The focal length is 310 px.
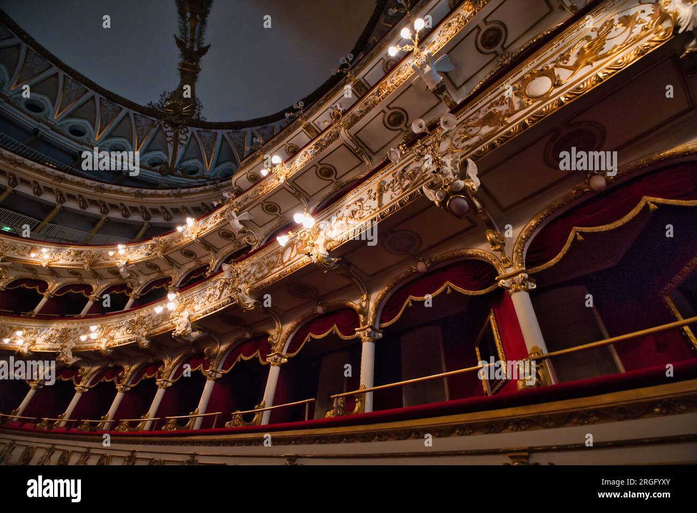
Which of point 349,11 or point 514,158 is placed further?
point 349,11

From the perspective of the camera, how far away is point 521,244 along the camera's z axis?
4004 mm

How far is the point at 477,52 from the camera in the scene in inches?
255

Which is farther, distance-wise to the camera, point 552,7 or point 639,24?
point 552,7

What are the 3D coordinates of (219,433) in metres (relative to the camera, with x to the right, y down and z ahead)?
(-2.05, 2.82, 4.95)

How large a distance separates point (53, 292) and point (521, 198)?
17472 millimetres

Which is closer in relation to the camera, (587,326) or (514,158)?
(514,158)

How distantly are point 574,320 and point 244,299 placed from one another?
5.79 meters

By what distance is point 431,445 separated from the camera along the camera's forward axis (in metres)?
2.87

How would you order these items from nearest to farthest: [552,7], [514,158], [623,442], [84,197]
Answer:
[623,442] < [514,158] < [552,7] < [84,197]

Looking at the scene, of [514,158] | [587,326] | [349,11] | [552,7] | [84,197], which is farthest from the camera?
[84,197]

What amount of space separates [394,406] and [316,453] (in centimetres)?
225

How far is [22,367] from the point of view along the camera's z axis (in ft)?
36.1

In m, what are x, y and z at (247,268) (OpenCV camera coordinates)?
(-2.26, 0.26, 6.95)

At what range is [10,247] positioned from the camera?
12.7 meters

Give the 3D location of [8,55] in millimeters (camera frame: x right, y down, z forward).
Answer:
(-18046, -10680, 16484)

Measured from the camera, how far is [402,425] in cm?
309

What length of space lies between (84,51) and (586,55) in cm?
2489

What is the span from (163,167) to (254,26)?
375 inches

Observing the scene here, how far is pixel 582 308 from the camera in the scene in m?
4.64

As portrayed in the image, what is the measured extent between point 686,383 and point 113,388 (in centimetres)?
1344

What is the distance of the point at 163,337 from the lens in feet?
28.4

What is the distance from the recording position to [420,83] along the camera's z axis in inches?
274
